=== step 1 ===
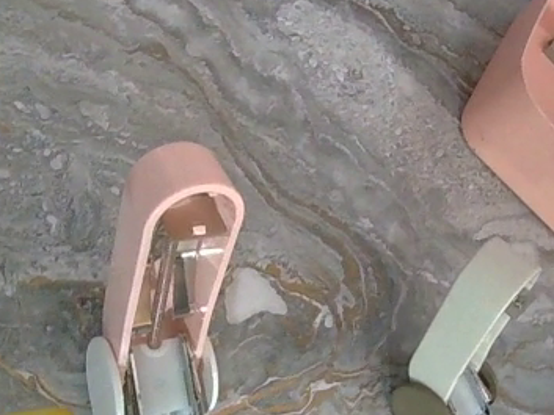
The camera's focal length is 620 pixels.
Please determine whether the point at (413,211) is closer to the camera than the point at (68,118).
No.
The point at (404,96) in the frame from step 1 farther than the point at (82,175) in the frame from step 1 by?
8 cm.
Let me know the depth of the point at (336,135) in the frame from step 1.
24 cm.
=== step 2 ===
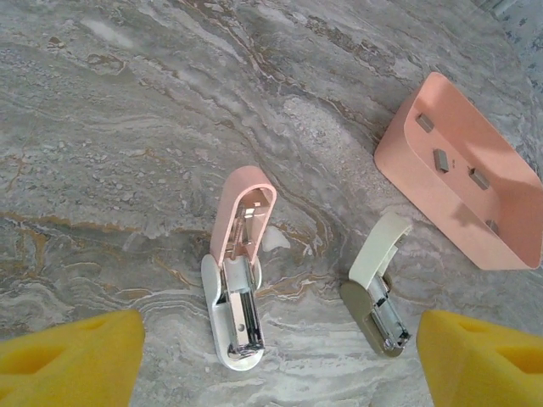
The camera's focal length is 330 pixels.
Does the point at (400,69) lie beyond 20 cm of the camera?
Yes.
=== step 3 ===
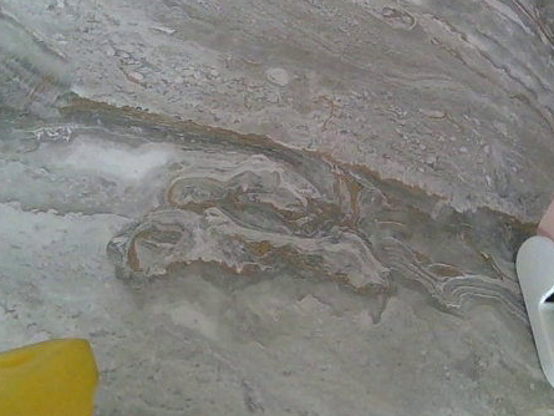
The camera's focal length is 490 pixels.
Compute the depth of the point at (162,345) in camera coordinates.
16 cm.
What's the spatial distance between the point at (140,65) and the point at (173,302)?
10 cm.
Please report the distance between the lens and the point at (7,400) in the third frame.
8 cm.
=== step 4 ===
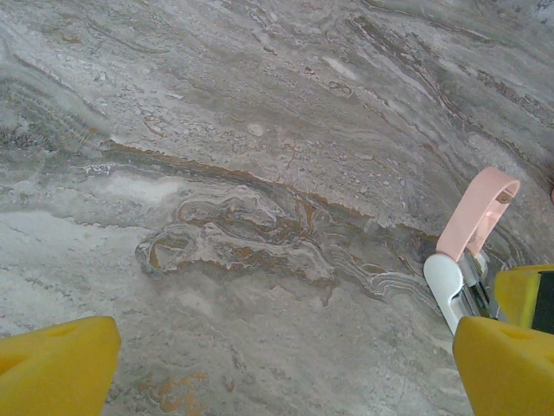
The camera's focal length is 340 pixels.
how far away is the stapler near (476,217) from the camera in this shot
19 cm.
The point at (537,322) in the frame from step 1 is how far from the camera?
26 cm.
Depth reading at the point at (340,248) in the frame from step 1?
22 cm.
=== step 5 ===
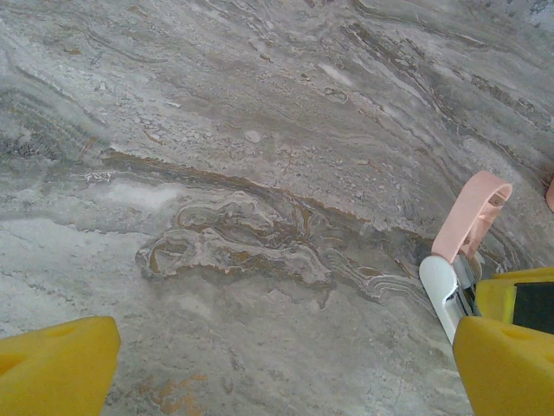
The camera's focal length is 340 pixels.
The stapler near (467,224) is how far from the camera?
19 cm.
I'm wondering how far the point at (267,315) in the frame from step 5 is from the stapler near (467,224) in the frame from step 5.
12 cm.
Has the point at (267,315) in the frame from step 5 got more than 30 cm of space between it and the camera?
No.
